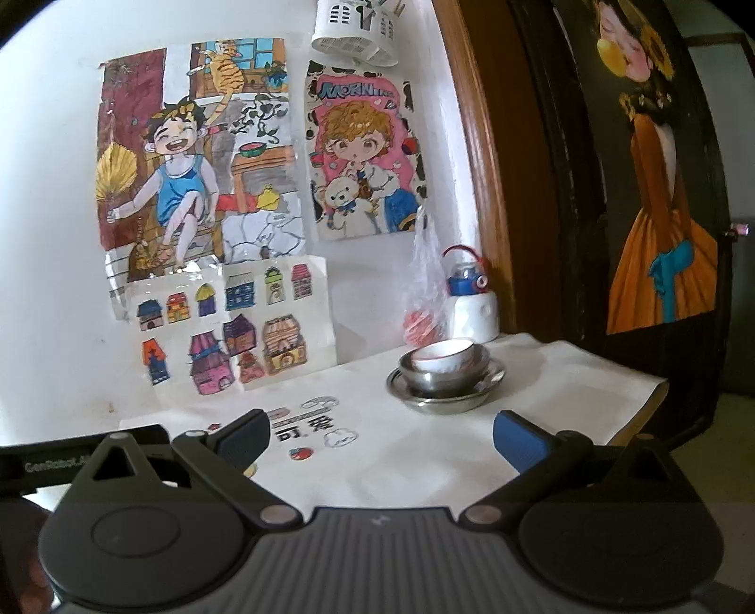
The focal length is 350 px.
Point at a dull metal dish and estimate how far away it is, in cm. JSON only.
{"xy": [447, 405], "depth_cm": 43.6}
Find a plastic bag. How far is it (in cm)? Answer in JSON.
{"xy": [425, 295], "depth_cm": 68.0}
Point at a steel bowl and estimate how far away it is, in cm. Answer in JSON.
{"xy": [423, 382], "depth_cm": 46.1}
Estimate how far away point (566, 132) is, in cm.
70.8
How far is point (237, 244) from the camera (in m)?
0.581
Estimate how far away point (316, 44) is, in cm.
54.0
